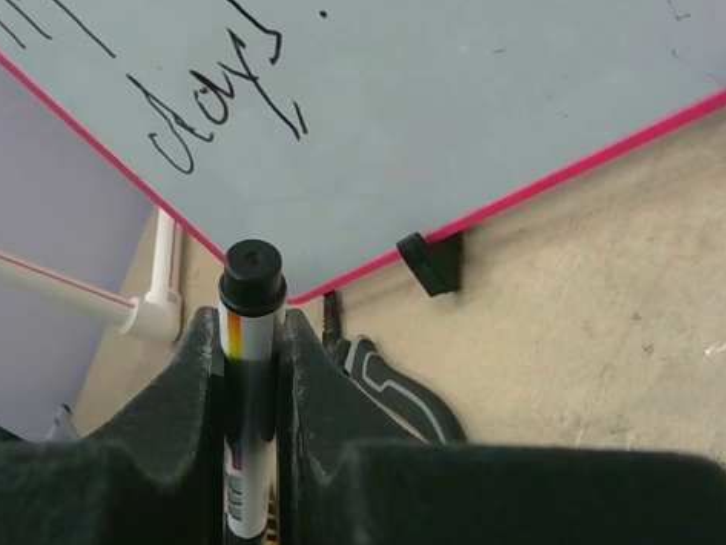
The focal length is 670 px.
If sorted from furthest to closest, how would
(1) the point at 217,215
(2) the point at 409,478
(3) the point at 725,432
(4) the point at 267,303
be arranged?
(1) the point at 217,215
(3) the point at 725,432
(4) the point at 267,303
(2) the point at 409,478

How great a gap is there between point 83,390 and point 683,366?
676 millimetres

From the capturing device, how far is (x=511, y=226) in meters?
0.32

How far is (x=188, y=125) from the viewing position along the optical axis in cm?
32.7

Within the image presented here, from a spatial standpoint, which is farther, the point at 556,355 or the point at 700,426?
the point at 556,355

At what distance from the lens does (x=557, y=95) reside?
0.25 metres

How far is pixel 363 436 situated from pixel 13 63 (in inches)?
13.63

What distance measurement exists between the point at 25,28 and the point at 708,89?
30.3 cm

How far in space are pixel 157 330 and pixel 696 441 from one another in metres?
0.43

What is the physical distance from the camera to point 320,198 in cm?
33.1

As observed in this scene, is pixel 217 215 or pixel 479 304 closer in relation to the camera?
pixel 479 304

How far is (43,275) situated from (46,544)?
52.1 cm

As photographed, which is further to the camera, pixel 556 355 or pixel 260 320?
pixel 556 355

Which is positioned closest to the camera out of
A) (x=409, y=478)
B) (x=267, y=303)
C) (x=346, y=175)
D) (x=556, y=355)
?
(x=409, y=478)

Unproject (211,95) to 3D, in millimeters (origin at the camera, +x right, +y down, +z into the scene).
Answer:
(-72, -84, 306)

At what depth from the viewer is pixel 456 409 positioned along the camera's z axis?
306mm

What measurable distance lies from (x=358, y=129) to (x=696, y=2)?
0.428 ft

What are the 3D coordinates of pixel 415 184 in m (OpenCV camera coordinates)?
(0.022, -0.039, 0.305)

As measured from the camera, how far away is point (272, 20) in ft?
0.88

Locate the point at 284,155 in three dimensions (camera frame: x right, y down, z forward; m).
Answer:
(-0.038, -0.056, 0.319)

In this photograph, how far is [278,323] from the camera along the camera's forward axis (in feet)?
0.36

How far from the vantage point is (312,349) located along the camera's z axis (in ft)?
0.37

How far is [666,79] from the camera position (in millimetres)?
236
